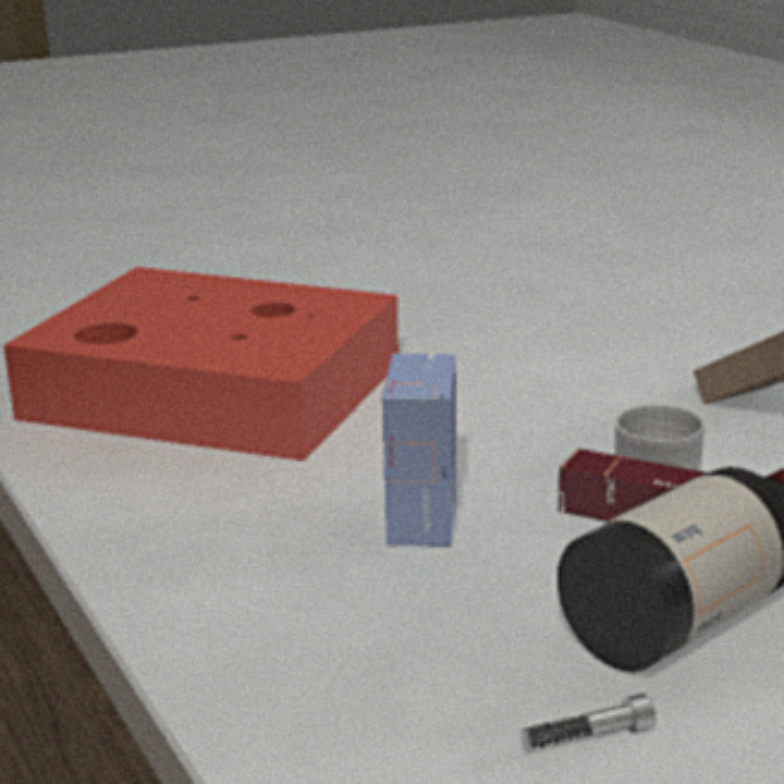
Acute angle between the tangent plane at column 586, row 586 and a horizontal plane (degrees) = 90
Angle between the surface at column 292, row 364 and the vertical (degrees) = 90
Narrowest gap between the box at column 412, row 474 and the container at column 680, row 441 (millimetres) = 77
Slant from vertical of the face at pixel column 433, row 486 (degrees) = 0
